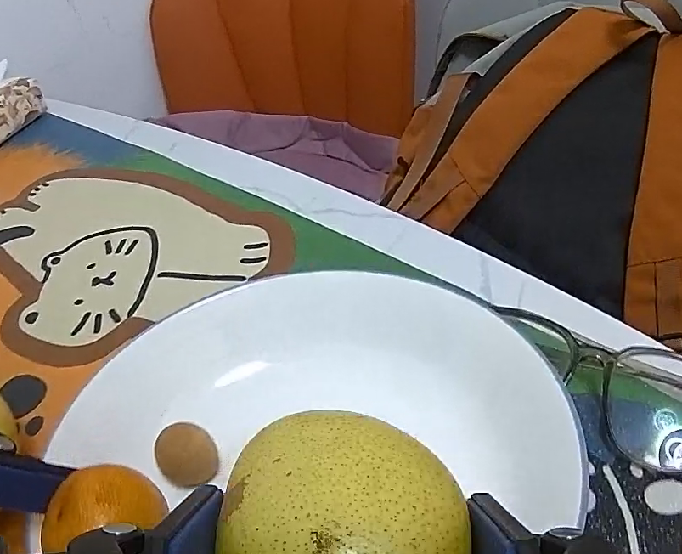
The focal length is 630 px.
farthest of the yellow-green pear near (343, 549) and the point at (577, 138) ... the point at (577, 138)
measured depth of the point at (64, 72) ... 38.2 in
the point at (155, 114) depth from viewpoint ... 44.5 in
camera range to the point at (622, 175) ... 18.9 in
depth difference (the point at (350, 166) farther than the point at (486, 89)) ... 18.2 in
the point at (85, 270) distance to camera ... 16.1 in
